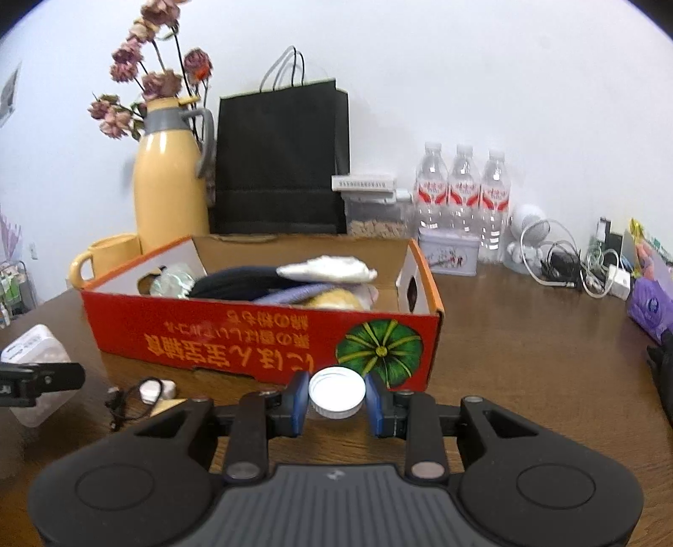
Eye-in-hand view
How far off is pixel <139, 312> from whoever took this picture (cm)? Answer: ~22.5 cm
At what distance from the camera does pixel <452, 501> appear (cm)? Answer: ~4.3 cm
Depth check: which is nearer the camera, pixel <405, 42> or pixel <218, 380>? Answer: pixel <218, 380>
depth of pixel <261, 61>
(in cm) Answer: ~58.8 cm
In this picture, how far from the camera is pixel <340, 295> (cm)? Answer: ~24.2 cm
How much distance separates the camera from pixel <475, 433> (cm)? Answer: ~6.9 cm
